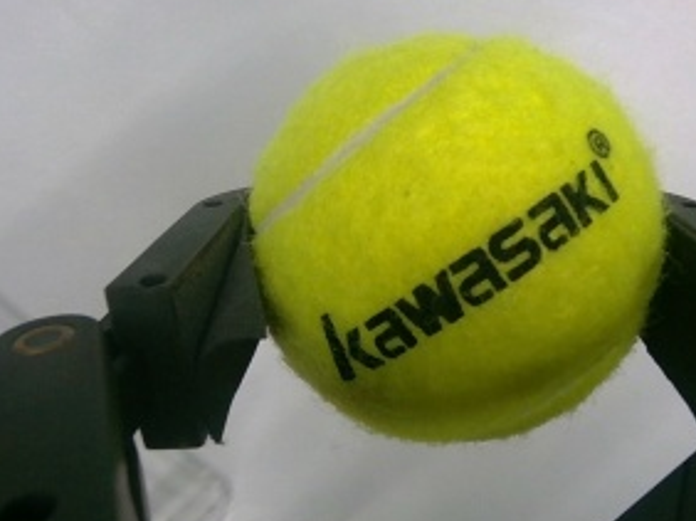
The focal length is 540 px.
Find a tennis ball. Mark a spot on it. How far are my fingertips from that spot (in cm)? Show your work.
Where the fingertips would meet: pixel (445, 233), depth ≈ 10.8 cm
Tennis ball: pixel (455, 201), depth ≈ 7.4 cm
Forward = object depth - fingertip depth = 7.4 - 10.8 = -3.4 cm
Right of the fingertips ≈ 0.0 cm
Down from the fingertips ≈ -0.3 cm
Total distance = √(forward² + right² + down²) = √((-3.4)² + 0.0² + (-0.3)²) = 3.4 cm
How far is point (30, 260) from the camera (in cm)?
18.1
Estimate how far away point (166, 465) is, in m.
0.20
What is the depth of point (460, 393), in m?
0.08
